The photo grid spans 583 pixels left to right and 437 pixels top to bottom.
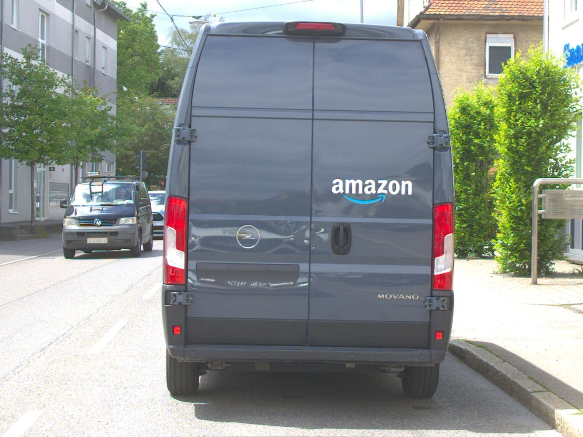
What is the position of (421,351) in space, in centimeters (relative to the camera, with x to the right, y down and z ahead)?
(86, 88, 832)

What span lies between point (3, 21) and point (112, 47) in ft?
59.6

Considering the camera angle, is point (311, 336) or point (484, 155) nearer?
point (311, 336)

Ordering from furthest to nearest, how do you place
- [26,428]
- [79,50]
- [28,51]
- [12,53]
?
[79,50] → [28,51] → [12,53] → [26,428]

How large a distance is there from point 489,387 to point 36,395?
12.1 ft

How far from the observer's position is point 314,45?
8358 mm

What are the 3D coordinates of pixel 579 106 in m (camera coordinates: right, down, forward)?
(4.92, -1.90, 21.35)

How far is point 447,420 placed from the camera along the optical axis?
8793 millimetres

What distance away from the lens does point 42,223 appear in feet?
153

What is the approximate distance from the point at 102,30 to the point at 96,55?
1.72 meters

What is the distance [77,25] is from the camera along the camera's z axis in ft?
182

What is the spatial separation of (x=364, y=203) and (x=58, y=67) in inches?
1459

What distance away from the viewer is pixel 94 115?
43.3 meters

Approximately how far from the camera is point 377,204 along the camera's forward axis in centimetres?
826

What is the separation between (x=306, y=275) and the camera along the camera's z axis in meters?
8.26

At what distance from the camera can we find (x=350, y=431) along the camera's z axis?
830 cm

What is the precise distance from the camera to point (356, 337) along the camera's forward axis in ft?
27.2

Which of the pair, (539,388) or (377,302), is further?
(539,388)

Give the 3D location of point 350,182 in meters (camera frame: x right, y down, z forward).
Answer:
(0.39, -0.23, 8.26)

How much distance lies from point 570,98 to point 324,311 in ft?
46.6

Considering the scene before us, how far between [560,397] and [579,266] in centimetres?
1603

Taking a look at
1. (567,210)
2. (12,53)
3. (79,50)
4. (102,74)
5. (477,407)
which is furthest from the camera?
(102,74)

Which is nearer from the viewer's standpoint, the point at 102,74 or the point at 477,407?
the point at 477,407
